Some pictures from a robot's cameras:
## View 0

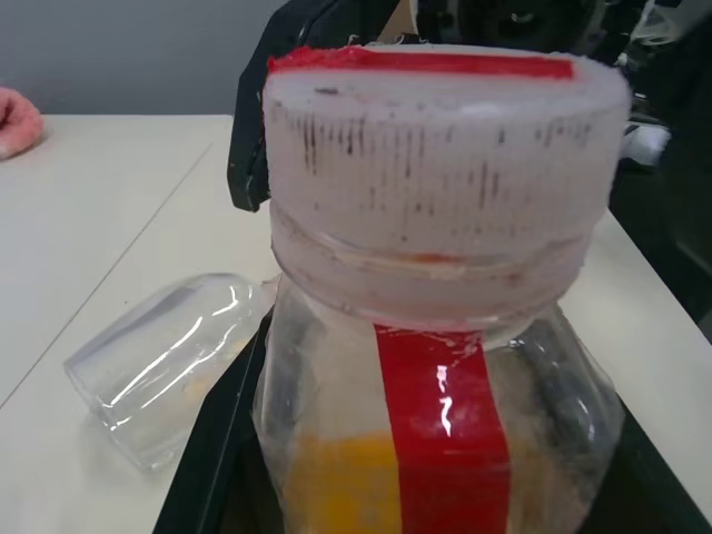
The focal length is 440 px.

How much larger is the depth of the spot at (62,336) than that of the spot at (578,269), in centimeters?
Around 20.7 cm

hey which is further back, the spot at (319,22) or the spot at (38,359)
The spot at (38,359)

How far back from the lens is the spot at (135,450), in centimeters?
Around 20.3 cm

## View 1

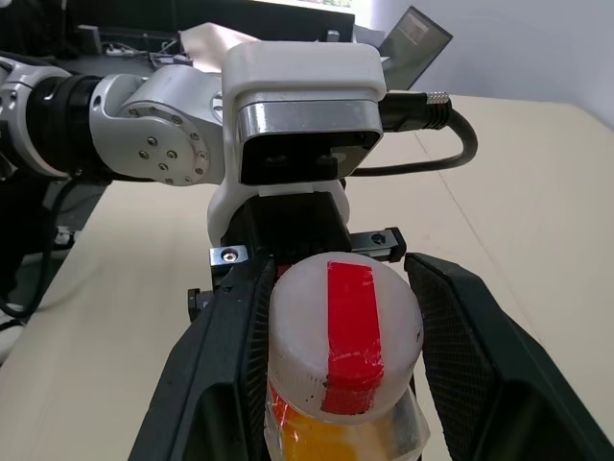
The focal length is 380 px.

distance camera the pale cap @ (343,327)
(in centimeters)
Around 7.9 cm

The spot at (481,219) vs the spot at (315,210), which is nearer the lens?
The spot at (315,210)

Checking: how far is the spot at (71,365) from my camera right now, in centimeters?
Around 26.4 cm

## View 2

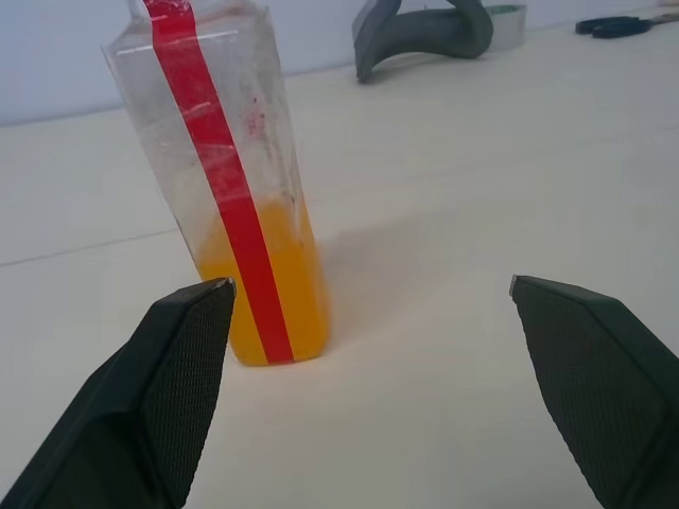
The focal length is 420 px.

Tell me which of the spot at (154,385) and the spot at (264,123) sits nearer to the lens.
The spot at (154,385)

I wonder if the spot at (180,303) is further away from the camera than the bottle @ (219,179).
No

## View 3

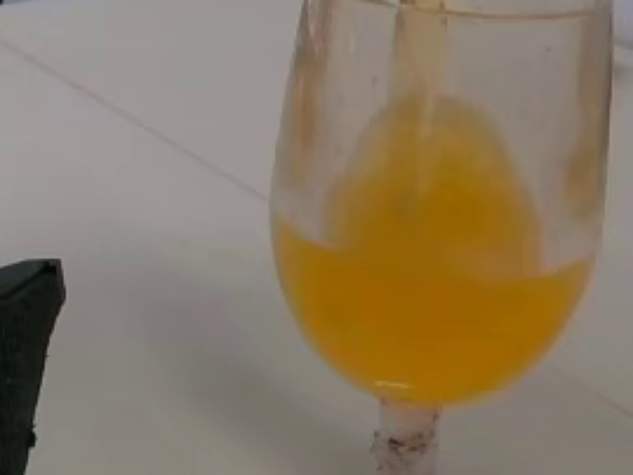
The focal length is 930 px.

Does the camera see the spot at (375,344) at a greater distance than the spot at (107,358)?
No

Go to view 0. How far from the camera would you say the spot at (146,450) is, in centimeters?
Around 20.3 cm

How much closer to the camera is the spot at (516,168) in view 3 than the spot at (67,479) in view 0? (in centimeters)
3.2 cm

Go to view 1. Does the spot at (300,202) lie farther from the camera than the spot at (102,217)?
No

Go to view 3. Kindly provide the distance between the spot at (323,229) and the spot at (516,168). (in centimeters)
Around 3.8 cm

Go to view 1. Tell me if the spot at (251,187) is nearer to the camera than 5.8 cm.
No

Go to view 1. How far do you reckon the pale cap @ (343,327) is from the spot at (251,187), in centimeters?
Around 7.4 cm

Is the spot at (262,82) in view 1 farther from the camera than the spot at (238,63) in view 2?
No

